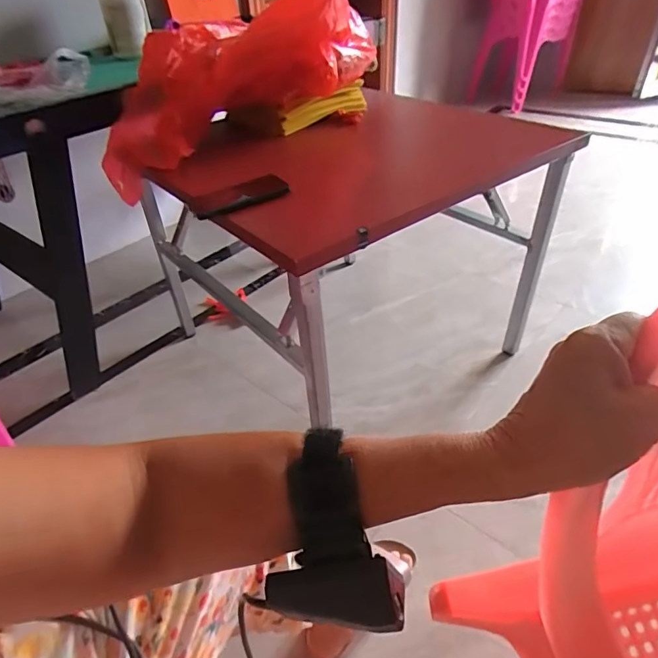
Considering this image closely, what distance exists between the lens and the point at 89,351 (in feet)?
4.46

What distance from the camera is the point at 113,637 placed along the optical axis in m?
0.38

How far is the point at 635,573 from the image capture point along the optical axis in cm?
47.0

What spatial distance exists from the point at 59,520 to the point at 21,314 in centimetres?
155.7

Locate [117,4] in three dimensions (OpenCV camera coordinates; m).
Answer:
(-0.566, -0.867, 1.273)

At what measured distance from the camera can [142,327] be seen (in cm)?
140.0

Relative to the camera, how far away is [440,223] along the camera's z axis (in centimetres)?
159.8

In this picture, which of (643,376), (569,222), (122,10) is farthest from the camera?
(569,222)

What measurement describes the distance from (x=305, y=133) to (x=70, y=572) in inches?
39.24

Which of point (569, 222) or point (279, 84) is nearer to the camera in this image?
point (279, 84)

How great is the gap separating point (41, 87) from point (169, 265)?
0.48 metres

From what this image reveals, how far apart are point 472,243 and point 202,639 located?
1.44 meters

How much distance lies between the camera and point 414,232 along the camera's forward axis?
1.60 meters

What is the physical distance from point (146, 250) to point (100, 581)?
5.551ft

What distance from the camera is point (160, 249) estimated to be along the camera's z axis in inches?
44.24

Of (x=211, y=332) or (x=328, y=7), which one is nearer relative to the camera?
(x=328, y=7)

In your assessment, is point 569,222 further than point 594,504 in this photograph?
Yes

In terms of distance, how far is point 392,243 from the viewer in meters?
1.61

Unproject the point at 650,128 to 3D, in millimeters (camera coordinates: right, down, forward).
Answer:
(1456, -910, 2281)

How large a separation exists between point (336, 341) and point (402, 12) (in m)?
1.65

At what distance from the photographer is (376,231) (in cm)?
69.3

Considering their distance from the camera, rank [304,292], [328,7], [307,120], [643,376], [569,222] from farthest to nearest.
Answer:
[569,222], [307,120], [328,7], [304,292], [643,376]

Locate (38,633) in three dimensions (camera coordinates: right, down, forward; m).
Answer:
(-0.233, 0.244, 0.371)
